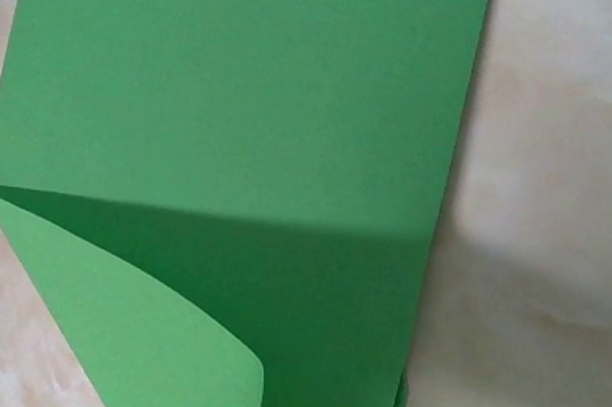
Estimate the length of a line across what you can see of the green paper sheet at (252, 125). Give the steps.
Physical span ≈ 9.9 cm
Edges: (4, 72), (448, 167)
Span in the image = √((448 - 4)² + (167 - 72)²) = 454 px
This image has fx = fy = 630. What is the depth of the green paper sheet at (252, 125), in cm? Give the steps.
Depth = focal length · physical span / span in the image = 630 · 9.9 / 454 = 13.7 cm
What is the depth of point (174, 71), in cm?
13.7
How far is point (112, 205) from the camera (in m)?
0.137
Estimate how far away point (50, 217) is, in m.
0.136
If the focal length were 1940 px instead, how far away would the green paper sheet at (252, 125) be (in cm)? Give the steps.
Depth = focal length · physical span / span in the image = 1940 · 9.9 / 454 = 42.3 cm
